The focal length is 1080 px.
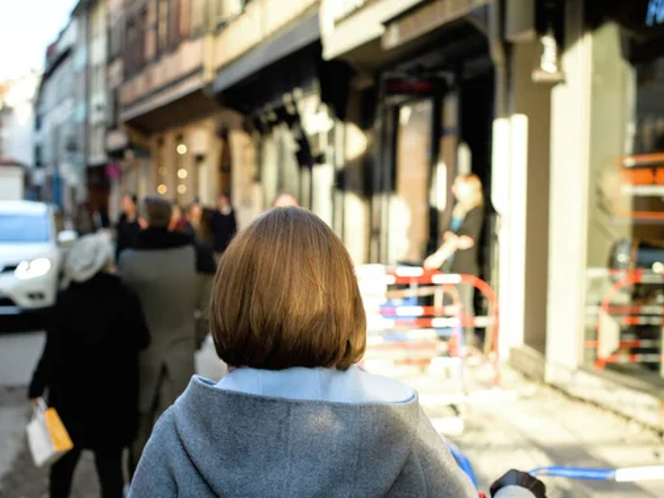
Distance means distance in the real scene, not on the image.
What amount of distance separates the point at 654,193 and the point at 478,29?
4.14 m

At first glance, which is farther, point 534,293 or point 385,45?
point 385,45

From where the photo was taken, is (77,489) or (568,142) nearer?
(77,489)

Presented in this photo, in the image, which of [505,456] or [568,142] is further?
[568,142]

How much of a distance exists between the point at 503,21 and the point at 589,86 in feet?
5.06

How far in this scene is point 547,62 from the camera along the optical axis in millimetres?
9532

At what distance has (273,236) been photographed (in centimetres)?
200

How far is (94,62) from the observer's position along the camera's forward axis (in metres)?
53.9

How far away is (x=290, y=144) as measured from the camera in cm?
2234

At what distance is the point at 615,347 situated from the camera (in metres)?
9.15

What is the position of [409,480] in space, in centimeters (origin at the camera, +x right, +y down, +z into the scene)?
(14, 42, 194)

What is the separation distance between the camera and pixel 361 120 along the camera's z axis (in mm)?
18762

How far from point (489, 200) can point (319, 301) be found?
36.7 feet

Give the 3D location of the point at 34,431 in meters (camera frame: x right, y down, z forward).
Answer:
(-1.45, 0.89, 5.25)

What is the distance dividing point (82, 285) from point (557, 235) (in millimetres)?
5317

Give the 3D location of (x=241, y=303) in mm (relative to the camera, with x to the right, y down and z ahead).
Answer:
(-166, 100, 1977)

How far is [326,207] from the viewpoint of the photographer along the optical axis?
19.9 meters

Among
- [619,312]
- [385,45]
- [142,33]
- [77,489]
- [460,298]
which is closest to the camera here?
[77,489]

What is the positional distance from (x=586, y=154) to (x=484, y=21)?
94.9 inches

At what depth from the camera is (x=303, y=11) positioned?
1791 cm

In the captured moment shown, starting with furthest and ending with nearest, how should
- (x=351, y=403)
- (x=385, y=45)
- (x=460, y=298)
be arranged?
(x=385, y=45) → (x=460, y=298) → (x=351, y=403)

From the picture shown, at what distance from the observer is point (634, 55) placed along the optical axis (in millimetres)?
8793

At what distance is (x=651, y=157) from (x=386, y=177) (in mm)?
8623
